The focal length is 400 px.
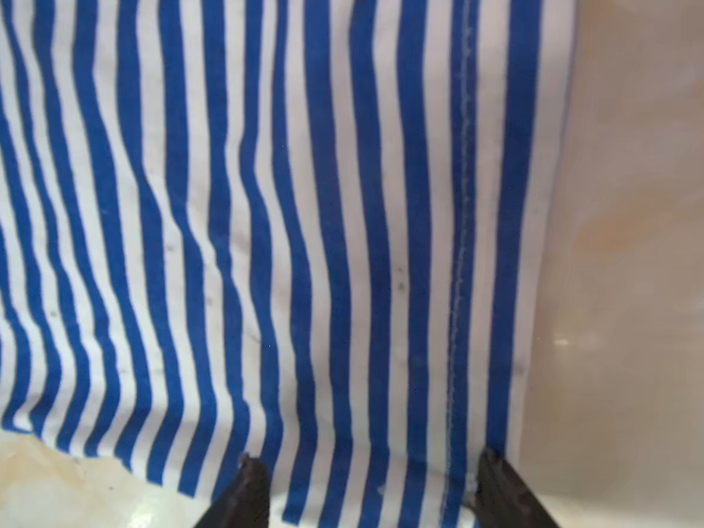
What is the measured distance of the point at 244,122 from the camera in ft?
0.272

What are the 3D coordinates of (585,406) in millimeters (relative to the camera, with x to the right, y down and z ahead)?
(52, 30, 88)

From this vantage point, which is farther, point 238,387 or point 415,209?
point 238,387

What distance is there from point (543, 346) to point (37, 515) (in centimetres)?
16.7

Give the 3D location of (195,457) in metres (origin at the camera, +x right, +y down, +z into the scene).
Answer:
(-0.042, 0.049, 0.112)

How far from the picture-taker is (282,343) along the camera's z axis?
0.319 feet

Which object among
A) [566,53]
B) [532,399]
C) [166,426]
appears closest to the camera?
[566,53]

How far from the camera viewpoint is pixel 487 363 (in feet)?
0.286

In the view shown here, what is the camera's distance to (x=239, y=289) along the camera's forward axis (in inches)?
3.76

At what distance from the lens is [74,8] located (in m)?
0.082

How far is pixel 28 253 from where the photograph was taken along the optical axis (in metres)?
0.104

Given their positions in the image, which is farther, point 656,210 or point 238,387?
point 238,387

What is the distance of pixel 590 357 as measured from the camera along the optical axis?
0.276 feet

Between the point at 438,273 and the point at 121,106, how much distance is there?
0.075 metres

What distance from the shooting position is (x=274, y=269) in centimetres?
9.2

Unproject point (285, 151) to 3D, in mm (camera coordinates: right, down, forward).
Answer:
(-14, -22, 83)

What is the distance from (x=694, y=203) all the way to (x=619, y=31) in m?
0.033

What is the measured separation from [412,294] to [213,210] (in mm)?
47

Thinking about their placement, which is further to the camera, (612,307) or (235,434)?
(235,434)

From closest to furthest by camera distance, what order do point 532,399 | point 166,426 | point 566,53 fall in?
1. point 566,53
2. point 532,399
3. point 166,426

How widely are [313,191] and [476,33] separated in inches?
1.64

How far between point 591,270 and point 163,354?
10.3cm

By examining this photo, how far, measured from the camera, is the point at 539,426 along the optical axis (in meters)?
0.092
